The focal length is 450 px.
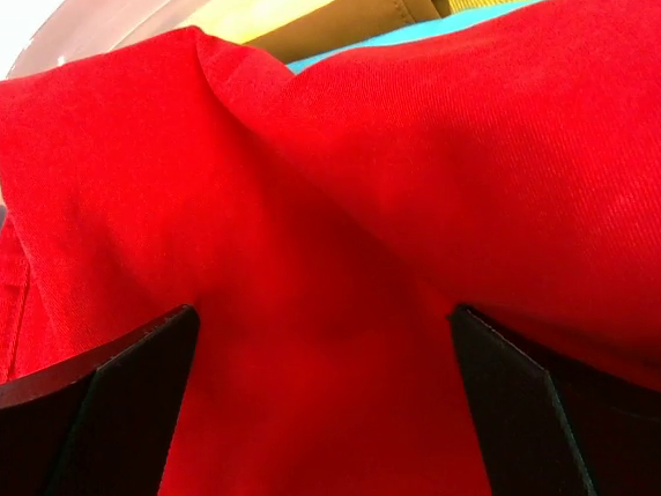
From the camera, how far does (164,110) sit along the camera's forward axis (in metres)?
0.156

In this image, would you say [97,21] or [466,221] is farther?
[97,21]

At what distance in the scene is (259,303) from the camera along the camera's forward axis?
0.145m

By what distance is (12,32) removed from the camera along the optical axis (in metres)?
0.310

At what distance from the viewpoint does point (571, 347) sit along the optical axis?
0.345 feet

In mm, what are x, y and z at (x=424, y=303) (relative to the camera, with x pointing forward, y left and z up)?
(139, -29, -17)

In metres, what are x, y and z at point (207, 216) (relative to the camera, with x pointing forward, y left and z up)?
(0.149, 0.040, 0.010)

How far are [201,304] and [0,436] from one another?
85 mm

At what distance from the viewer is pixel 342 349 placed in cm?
14.1

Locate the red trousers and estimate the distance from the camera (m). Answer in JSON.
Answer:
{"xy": [325, 212], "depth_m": 0.146}

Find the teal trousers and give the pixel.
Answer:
[417, 32]

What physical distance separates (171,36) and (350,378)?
0.134m

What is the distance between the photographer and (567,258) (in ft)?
0.306

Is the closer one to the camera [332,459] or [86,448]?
[86,448]

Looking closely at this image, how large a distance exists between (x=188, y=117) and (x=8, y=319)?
0.320 ft

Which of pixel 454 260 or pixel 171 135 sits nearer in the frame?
pixel 454 260

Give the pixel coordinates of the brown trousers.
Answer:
(354, 13)

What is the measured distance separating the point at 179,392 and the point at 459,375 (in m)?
0.083

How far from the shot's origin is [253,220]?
5.83 inches

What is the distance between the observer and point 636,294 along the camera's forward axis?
0.087 meters
